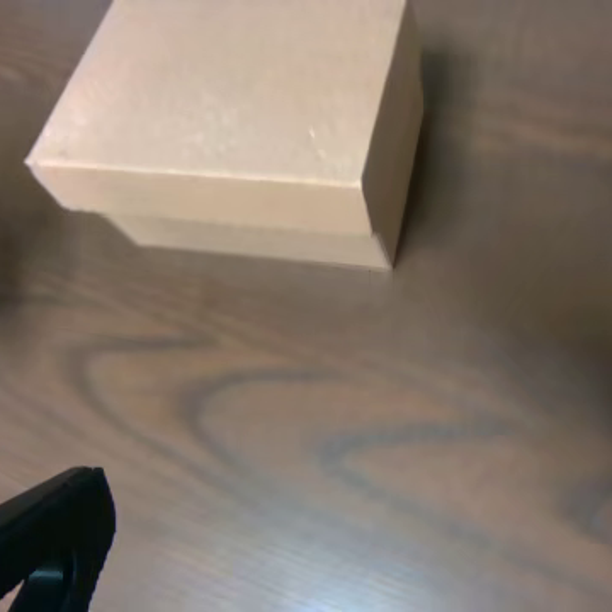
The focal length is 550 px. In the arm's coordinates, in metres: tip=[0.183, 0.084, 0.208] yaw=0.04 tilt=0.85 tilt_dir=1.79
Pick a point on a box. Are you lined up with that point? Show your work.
Box: pixel (230, 133)
Going straight down, the gripper lands at: (447, 527)
Error right in the image: about -0.095 m
Error up in the image: about 0.188 m
Image right, in the arm's axes = (cos(yaw), sin(yaw)) = (cos(0.04), sin(0.04)) = (0.999, 0.040)
Image up, in the arm's axes = (-sin(yaw), cos(yaw)) = (-0.040, 0.999)
Move = error right * image right + error up * image up = -0.095 * (0.999, 0.040) + 0.188 * (-0.040, 0.999) = (-0.102, 0.184) m
Target = tip + move = (0.183, 0.084) + (-0.102, 0.184) = (0.081, 0.268) m
Length of the move = sqrt((-0.102)^2 + 0.184^2) = 0.210 m
Lined up (within 0.02 m)? 0.210 >= 0.02, so no
